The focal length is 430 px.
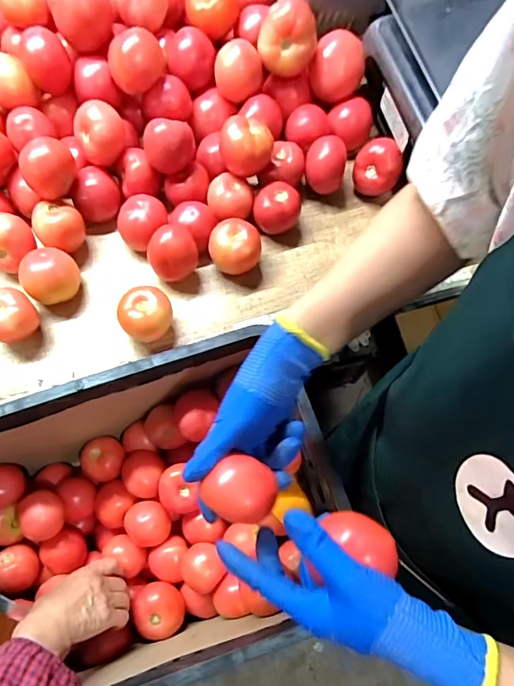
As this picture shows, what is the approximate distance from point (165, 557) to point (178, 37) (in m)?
0.676

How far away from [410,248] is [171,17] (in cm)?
52.2

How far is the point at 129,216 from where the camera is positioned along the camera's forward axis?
59.2cm

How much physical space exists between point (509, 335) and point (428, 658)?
0.194m

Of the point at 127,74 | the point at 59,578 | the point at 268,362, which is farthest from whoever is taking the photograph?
the point at 127,74

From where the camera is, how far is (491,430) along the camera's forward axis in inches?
9.91

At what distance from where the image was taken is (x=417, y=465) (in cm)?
33.2

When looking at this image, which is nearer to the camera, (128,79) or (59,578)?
(59,578)

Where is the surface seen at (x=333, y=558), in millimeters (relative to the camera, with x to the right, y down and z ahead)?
(50, 148, 262)

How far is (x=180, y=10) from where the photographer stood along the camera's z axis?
685 mm

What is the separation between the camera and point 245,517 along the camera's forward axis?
31.1 cm

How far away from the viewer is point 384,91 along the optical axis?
2.205 feet

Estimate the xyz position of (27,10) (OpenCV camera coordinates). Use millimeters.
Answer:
(-295, -393, 623)

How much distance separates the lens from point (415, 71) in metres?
0.646

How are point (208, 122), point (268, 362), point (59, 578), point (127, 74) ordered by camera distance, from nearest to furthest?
point (268, 362), point (59, 578), point (127, 74), point (208, 122)

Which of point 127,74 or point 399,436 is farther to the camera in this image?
point 127,74

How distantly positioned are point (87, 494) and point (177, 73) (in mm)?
579

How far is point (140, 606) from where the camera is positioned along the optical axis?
1.512ft

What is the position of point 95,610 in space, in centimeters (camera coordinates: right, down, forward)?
(-18.2, 30.0, 40.2)

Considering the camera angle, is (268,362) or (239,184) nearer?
(268,362)

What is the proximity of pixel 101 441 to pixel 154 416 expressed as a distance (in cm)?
9.7

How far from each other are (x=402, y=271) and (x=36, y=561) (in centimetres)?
55.4

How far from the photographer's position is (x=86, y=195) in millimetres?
611
